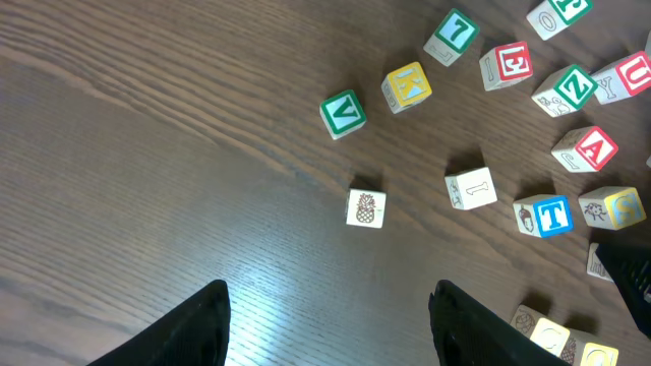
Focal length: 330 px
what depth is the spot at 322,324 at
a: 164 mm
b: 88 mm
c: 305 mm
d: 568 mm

c

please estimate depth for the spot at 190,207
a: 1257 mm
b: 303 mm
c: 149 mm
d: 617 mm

b

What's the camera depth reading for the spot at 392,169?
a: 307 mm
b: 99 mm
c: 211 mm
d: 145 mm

a

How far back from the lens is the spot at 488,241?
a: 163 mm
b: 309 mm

b

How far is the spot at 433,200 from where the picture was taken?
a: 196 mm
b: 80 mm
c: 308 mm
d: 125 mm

c

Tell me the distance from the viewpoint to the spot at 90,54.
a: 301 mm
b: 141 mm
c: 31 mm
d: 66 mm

a

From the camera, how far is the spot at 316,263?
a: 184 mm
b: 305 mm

b

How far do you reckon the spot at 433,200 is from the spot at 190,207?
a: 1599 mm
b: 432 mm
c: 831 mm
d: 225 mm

d

